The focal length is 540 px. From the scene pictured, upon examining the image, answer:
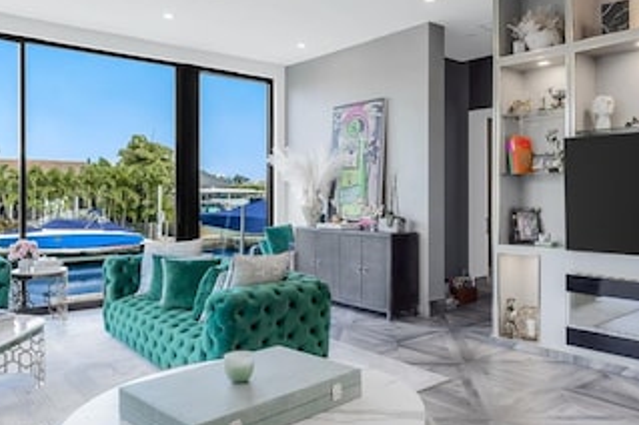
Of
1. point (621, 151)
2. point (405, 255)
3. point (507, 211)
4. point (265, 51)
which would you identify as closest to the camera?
point (621, 151)

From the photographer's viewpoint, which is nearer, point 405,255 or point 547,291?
point 547,291

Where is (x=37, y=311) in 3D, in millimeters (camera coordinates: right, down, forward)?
(-2866, 1011, 5704)

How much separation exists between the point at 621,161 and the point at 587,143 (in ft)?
0.93

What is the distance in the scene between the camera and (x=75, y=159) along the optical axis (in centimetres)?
603

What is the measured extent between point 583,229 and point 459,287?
2228 mm

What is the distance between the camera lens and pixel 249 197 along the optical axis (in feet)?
24.0

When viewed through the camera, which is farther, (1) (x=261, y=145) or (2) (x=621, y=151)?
(1) (x=261, y=145)

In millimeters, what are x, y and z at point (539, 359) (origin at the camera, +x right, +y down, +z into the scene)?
(1700, 1126, 4017)

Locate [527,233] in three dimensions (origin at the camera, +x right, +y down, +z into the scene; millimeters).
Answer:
(1782, 177, 4446)

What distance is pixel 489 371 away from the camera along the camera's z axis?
3747 millimetres

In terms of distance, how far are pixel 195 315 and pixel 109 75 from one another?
12.4ft

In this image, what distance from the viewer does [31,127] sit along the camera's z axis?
18.7 feet

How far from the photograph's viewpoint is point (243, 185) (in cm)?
725

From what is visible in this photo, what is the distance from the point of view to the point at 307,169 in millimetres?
6446

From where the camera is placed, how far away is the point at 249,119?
7.35 m

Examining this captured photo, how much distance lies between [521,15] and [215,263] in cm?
334

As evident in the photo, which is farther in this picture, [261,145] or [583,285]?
[261,145]

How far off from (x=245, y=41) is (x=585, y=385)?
4963 mm

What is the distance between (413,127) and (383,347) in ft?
7.72

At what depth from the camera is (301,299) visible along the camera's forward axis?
3274 mm

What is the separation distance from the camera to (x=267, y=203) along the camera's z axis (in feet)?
24.4

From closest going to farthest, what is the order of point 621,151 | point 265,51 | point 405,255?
1. point 621,151
2. point 405,255
3. point 265,51
